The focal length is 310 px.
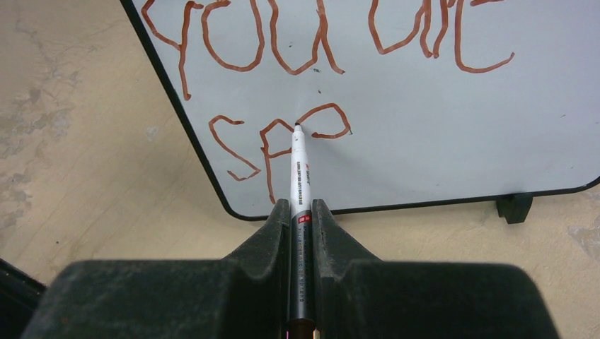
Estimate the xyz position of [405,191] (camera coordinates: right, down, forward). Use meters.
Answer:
(0.078, 0.013, 0.240)

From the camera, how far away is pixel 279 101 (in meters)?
0.19

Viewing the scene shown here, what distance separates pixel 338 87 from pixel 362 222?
0.14 metres

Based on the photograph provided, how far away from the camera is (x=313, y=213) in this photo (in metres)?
0.12

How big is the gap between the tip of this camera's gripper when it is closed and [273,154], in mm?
79

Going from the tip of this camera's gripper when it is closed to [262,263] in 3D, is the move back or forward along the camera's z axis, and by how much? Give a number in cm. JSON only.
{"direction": "back", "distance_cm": 7.5}

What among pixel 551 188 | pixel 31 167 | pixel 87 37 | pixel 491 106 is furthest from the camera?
pixel 87 37

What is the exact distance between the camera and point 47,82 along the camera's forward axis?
348 millimetres

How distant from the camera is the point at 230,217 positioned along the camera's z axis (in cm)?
29.5

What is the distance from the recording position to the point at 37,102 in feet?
1.13

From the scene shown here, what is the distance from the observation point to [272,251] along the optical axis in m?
0.08

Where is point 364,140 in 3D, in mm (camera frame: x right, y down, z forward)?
(39, -23, 209)

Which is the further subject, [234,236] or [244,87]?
[234,236]

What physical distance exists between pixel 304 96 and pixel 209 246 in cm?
17.9

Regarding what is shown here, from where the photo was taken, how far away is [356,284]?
0.03m

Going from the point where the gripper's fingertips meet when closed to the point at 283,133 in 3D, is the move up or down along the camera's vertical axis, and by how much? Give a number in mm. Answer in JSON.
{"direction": "up", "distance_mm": 43}

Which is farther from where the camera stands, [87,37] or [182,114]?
[87,37]

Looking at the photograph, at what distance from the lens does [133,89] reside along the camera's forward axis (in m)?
0.34

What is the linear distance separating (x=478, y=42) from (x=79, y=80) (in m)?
0.40

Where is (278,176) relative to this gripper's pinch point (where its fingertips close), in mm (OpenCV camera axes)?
(-19, -14, 85)

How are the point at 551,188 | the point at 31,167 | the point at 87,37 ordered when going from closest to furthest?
the point at 551,188 < the point at 31,167 < the point at 87,37

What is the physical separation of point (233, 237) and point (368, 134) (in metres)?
0.16

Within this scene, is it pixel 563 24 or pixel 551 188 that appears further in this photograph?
pixel 551 188

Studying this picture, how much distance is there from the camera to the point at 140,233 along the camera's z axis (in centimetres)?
30.0

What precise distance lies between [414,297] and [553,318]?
1.008ft

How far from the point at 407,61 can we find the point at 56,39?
1.352 feet

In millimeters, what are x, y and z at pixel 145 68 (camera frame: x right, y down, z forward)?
(-179, -118, 338)
